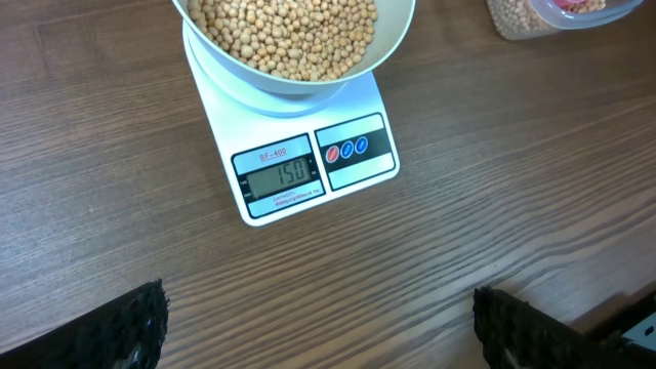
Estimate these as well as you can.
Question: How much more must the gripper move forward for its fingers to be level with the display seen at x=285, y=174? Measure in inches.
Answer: 7.3 in

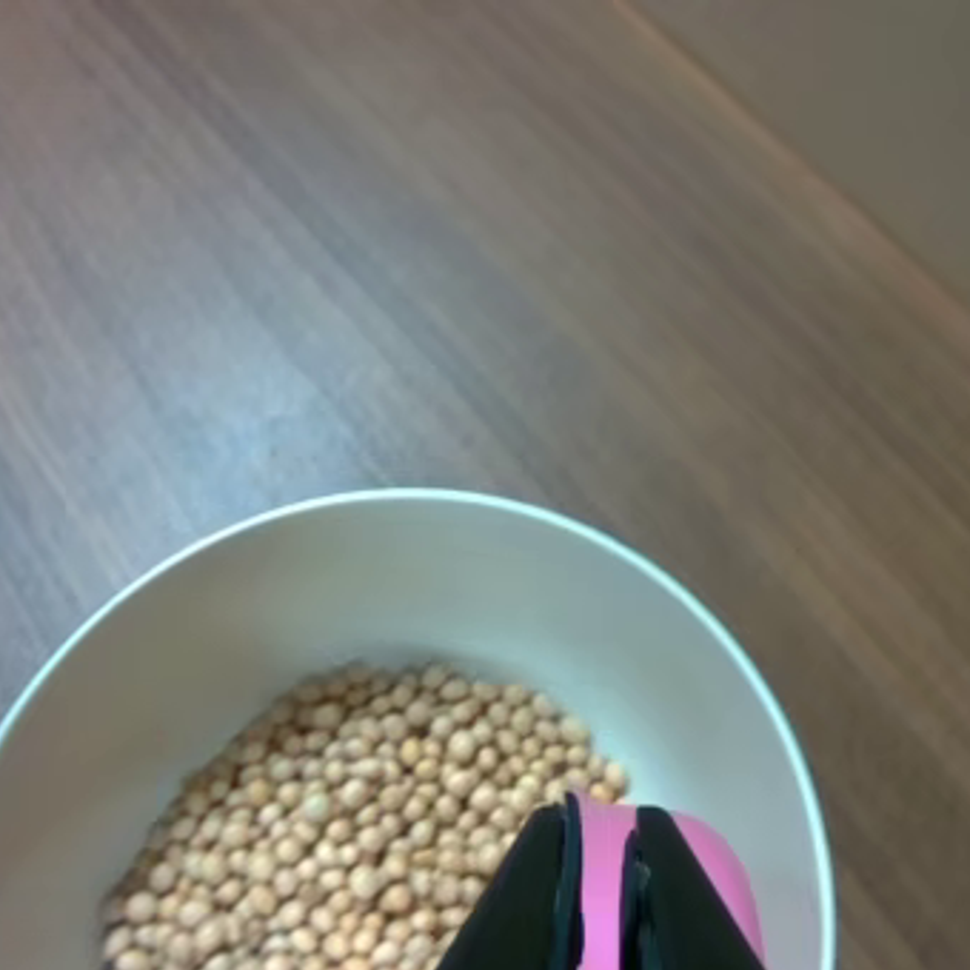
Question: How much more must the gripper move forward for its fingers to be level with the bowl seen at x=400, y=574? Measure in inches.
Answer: 5.2 in

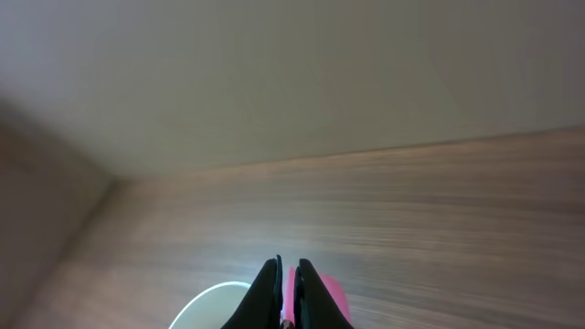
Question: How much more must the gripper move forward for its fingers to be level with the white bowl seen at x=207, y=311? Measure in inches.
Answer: 6.9 in

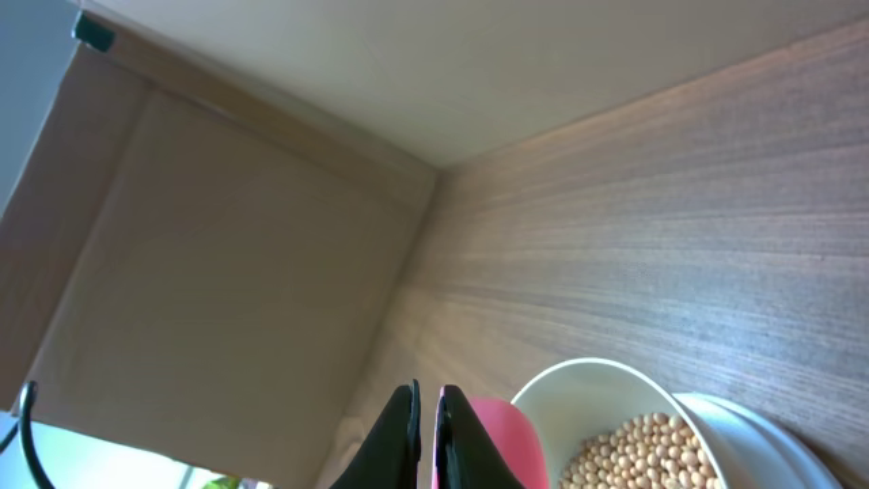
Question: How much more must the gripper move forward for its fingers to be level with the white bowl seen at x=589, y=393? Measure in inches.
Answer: 5.1 in

